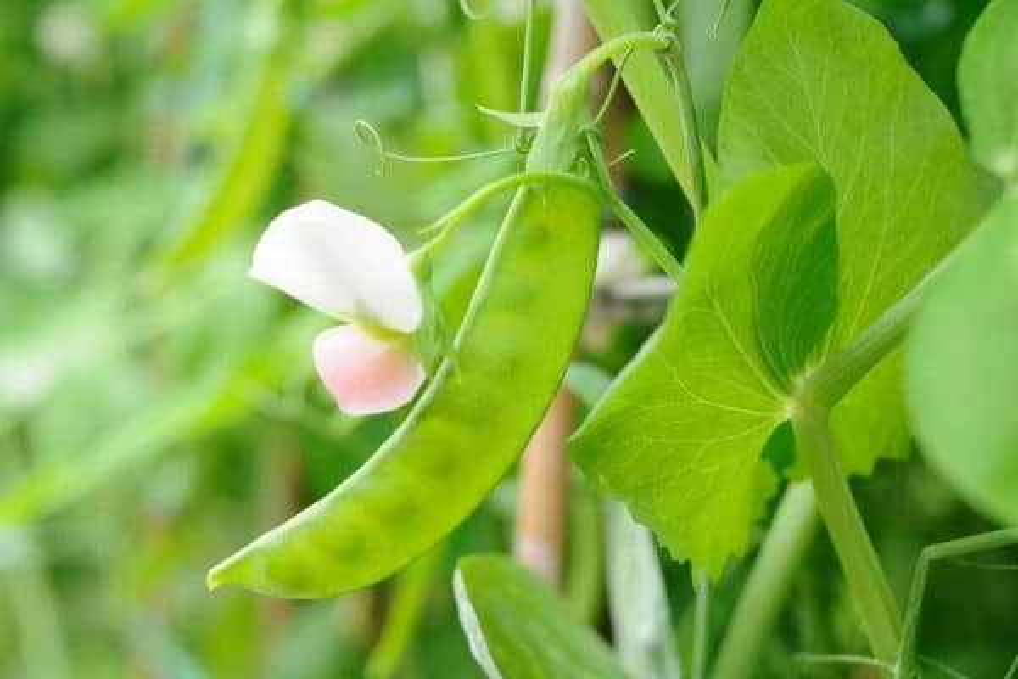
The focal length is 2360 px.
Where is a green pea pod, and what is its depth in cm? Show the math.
Position in the image: (458, 399)
Endpoints: (321, 593), (586, 109)
Size in pixels = sqrt((586 - 321)^2 + (593 - 109)^2) = 552 px
Real size ≈ 6.8 cm
Distance = focal length * real size / size in pixels = 2360 * 6.8 / 552 = 29.1 cm
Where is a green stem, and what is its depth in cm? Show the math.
Position in the image: (847, 530)
Endpoints: (799, 401), (891, 662)
Size in pixels = sqrt((891 - 799)^2 + (662 - 401)^2) = 277 px
Real size ≈ 3.5 cm
Distance = focal length * real size / size in pixels = 2360 * 3.5 / 277 = 29.8 cm
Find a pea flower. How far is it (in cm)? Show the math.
Position in the image: (350, 296)
Endpoints: (301, 206), (402, 404)
Size in pixels = sqrt((402 - 301)^2 + (404 - 206)^2) = 222 px
Real size ≈ 2.6 cm
Distance = focal length * real size / size in pixels = 2360 * 2.6 / 222 = 27.6 cm
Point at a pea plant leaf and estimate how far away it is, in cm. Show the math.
Position in the image: (721, 369)
Endpoints: (654, 528), (806, 165)
Size in pixels = sqrt((806 - 654)^2 + (528 - 165)^2) = 394 px
Real size ≈ 4.8 cm
Distance = focal length * real size / size in pixels = 2360 * 4.8 / 394 = 28.8 cm
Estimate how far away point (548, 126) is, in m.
0.283
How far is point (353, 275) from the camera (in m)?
0.271
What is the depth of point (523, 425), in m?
0.292
